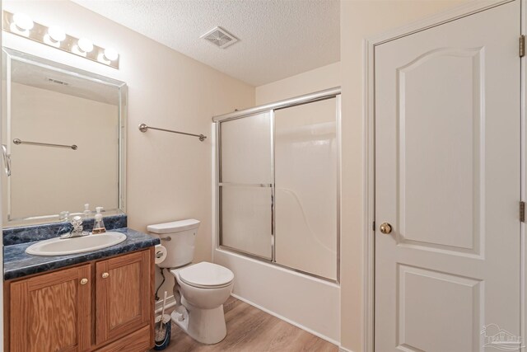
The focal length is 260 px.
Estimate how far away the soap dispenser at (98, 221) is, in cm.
181.7
